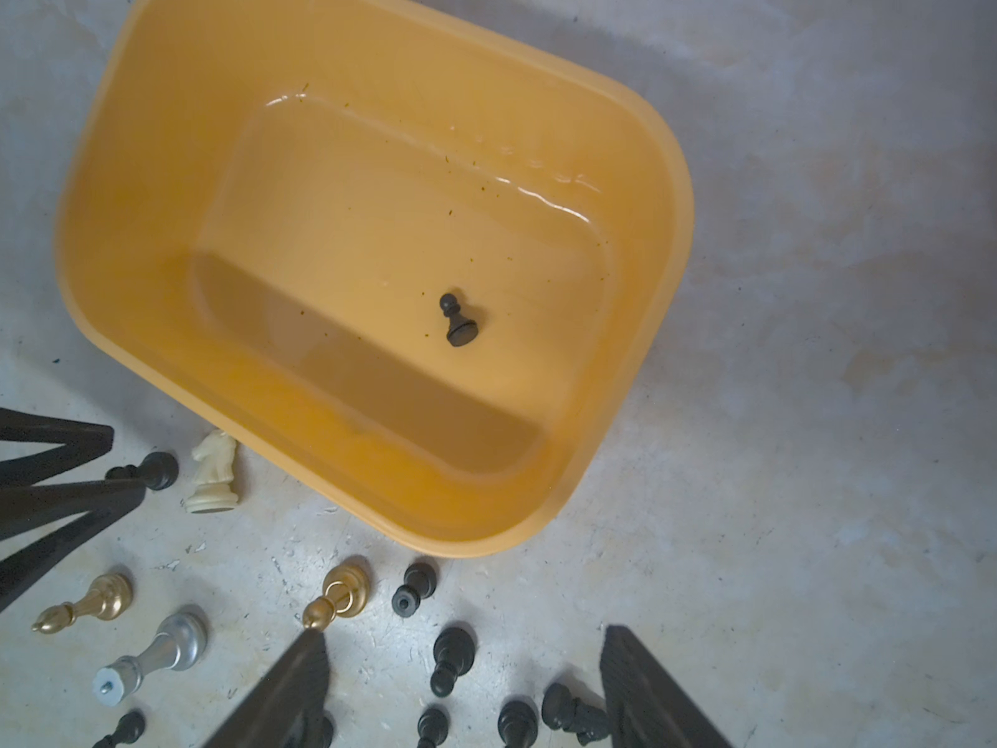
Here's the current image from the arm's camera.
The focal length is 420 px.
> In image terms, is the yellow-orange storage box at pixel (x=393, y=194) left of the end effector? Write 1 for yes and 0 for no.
1
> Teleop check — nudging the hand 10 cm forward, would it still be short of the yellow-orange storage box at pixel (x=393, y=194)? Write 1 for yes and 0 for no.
1
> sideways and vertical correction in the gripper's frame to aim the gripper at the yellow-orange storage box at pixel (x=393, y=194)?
left: 4.0 cm, then up: 7.6 cm
